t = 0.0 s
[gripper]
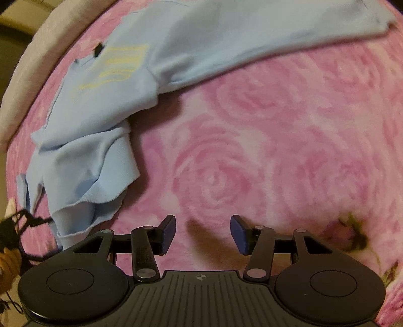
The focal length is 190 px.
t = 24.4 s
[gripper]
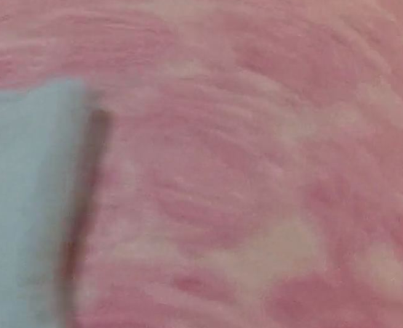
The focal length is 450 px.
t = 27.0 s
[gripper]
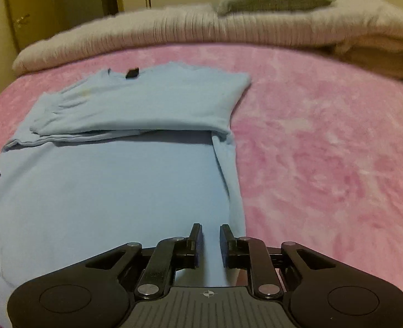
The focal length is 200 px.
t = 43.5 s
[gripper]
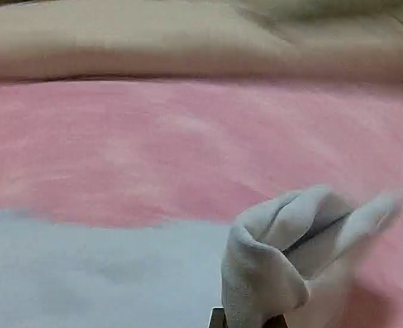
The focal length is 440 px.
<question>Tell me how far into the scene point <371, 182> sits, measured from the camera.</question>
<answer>approx. 0.506 metres</answer>
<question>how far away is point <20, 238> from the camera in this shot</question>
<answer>approx. 0.357 metres</answer>
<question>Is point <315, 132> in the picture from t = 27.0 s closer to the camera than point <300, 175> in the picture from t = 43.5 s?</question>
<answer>yes</answer>
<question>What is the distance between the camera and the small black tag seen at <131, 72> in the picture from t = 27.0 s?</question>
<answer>approx. 0.412 metres</answer>
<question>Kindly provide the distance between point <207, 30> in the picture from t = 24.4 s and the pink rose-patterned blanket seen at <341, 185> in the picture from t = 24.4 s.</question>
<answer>approx. 0.173 metres</answer>
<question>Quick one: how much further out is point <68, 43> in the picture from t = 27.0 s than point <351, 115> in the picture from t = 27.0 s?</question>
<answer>approx. 0.292 metres</answer>
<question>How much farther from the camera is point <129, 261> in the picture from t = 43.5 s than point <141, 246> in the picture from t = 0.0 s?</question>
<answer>0.251 metres</answer>
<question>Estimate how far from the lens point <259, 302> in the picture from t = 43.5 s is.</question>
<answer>approx. 0.109 metres</answer>
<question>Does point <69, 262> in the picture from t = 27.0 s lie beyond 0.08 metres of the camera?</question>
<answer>yes</answer>
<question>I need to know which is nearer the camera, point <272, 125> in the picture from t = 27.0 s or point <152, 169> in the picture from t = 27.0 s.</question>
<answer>point <152, 169> in the picture from t = 27.0 s</answer>
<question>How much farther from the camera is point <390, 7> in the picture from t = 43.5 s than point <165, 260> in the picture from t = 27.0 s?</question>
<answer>0.763 metres</answer>
